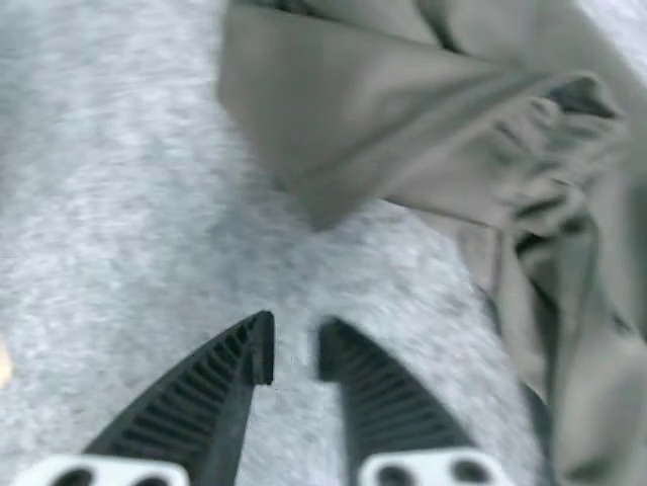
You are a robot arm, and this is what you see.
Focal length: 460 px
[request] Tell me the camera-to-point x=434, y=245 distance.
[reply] about 180 millimeters
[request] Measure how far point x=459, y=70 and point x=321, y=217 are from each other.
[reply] about 66 millimeters
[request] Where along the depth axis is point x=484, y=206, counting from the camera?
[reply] about 155 millimeters
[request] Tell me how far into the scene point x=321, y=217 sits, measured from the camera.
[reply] about 161 millimeters
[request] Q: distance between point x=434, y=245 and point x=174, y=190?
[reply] about 102 millimeters
